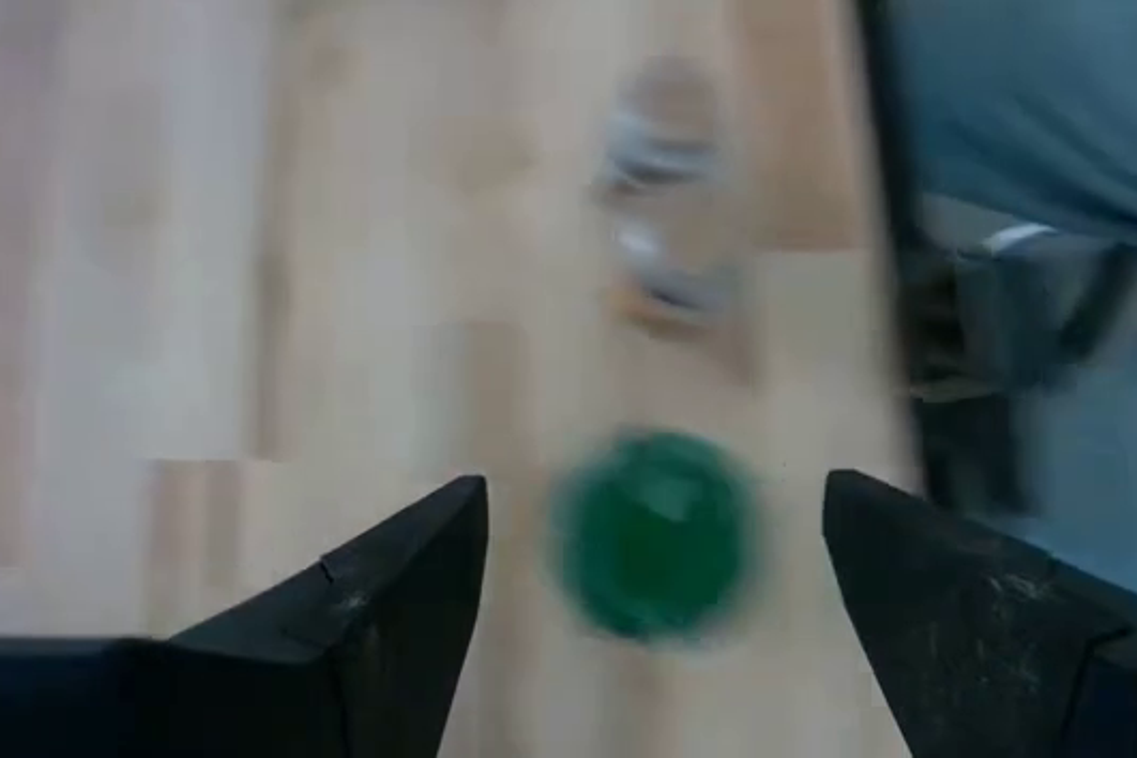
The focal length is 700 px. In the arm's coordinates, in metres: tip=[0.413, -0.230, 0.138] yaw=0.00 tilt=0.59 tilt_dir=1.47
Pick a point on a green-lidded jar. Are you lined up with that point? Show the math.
Green-lidded jar: pixel (654, 502)
Going straight down, the gripper lands at: (622, 510)
Offset right in the picture ~ 0.007 m
Offset up in the picture ~ 0.002 m
Picture right, in the arm's axes = (cos(yaw), sin(yaw)) = (cos(0.00), sin(0.00)) = (1.000, 0.000)
Picture up, in the arm's axes = (-sin(yaw), cos(yaw)) = (0.000, 1.000)
Move = offset right * picture right + offset up * picture up = 0.007 * (1.000, 0.000) + 0.002 * (0.000, 1.000) = (0.007, 0.002) m
New position = tip + move = (0.413, -0.230) + (0.007, 0.002) = (0.420, -0.228) m
Distance to move = sqrt(0.007**2 + 0.002**2) = 0.007 m
Lined up (within 0.02 m)? 0.007 < 0.02, so yes
